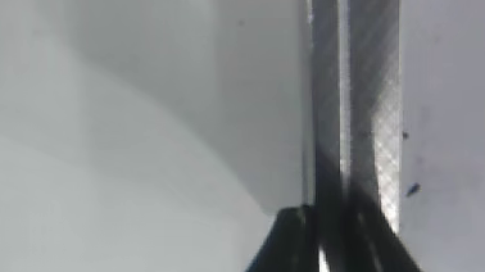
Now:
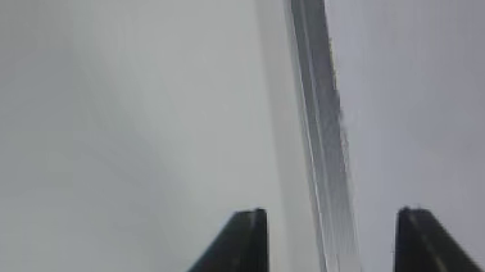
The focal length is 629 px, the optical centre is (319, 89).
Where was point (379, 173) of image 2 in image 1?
out of view
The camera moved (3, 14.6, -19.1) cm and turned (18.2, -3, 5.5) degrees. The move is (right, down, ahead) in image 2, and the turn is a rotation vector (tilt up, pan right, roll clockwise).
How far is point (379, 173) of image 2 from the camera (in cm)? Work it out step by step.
Same point in image 1: out of view, so can't triangulate
Depth by eye ≈ 37.8 cm
